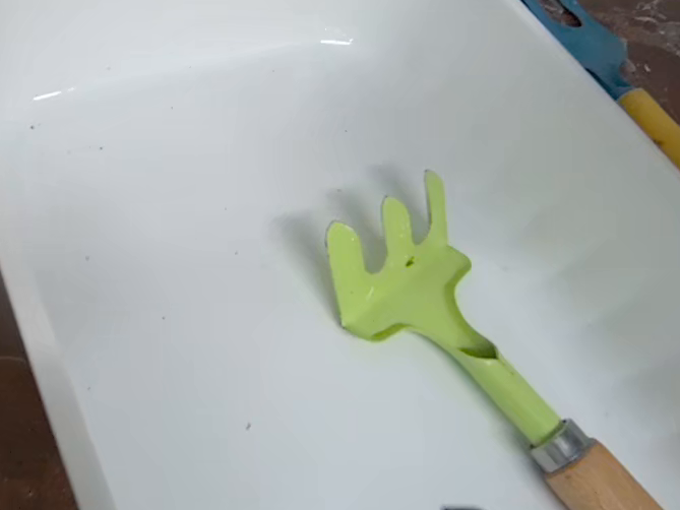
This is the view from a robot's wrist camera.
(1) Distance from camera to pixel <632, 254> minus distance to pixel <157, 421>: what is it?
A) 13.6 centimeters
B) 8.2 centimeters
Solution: B)
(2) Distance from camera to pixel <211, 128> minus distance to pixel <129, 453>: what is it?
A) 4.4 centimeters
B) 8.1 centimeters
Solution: B)
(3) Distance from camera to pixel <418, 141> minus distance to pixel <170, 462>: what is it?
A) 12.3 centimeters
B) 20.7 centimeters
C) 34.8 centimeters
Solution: A)
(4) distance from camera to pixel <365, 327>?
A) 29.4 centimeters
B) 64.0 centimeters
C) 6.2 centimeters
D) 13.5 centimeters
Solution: A)
